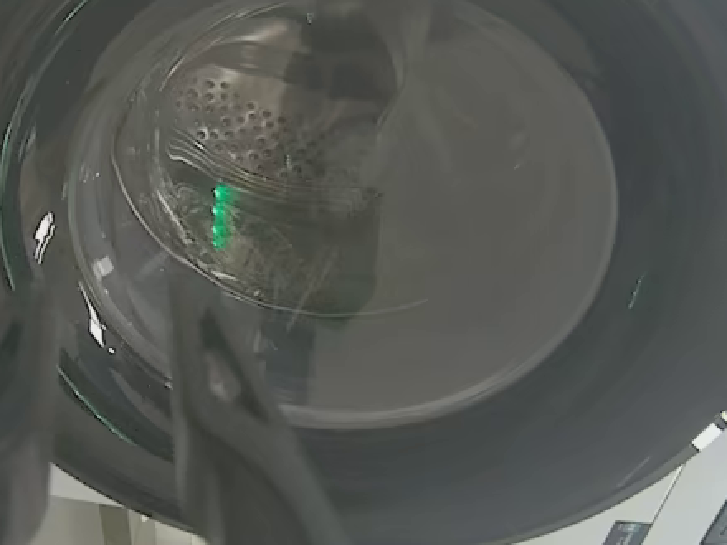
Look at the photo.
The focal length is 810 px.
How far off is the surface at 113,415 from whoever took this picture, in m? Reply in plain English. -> The surface at 113,415 sits 0.492 m from the camera.
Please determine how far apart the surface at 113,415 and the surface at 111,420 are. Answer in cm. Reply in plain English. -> distance from the surface at 113,415 to the surface at 111,420 is roughly 0.4 cm
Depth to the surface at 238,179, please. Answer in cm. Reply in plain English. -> In camera coordinates, the surface at 238,179 has a depth of 48.1 cm.
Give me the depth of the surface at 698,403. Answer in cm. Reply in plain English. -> Relative to the camera, the surface at 698,403 sits at a depth of 48.3 cm.
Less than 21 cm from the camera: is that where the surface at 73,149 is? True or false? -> False.
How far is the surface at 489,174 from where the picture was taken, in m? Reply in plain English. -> The surface at 489,174 appears at a camera distance of 0.473 m.
